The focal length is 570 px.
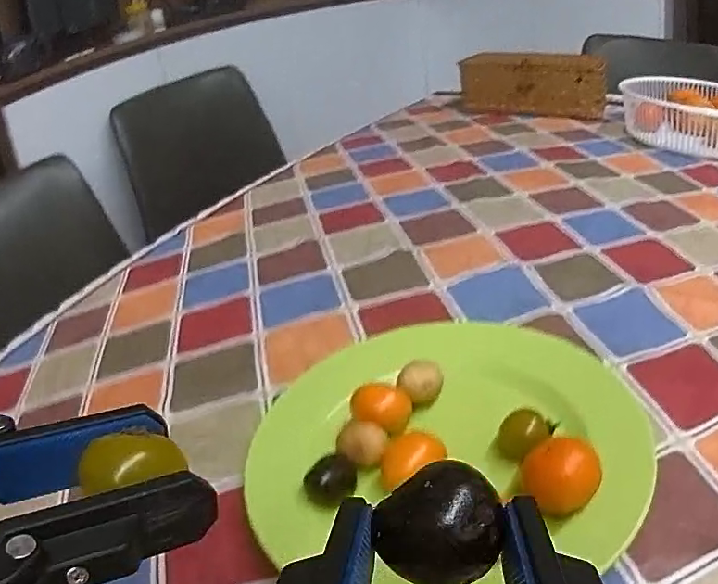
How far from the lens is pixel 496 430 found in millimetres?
311

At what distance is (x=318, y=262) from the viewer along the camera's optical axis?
0.55 meters

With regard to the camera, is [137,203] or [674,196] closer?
[674,196]

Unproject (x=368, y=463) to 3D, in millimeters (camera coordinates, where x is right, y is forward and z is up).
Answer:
(4, 291, -90)

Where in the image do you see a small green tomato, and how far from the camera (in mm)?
(524, 430), 280 mm

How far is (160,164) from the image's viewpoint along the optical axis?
111.9cm

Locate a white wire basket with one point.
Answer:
[700,117]

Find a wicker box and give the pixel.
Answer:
[534,84]

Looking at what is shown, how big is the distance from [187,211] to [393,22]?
44.30 inches

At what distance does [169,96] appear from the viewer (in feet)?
3.77

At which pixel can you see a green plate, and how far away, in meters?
(522, 361), 0.345 meters

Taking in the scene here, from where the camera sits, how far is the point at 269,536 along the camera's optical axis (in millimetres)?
256

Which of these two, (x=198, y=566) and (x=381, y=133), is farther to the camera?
(x=381, y=133)

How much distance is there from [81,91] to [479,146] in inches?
31.58

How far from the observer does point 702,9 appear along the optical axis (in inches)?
69.05

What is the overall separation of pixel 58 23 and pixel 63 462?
1.51 metres

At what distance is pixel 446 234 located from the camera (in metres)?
0.55

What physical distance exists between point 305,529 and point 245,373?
166mm

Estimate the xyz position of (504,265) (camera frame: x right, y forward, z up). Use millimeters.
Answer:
(124, 482, 24)

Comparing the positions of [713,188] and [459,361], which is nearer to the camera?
[459,361]

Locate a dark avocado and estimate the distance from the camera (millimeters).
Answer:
(441, 527), 110 millimeters

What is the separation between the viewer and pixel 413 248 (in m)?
0.54
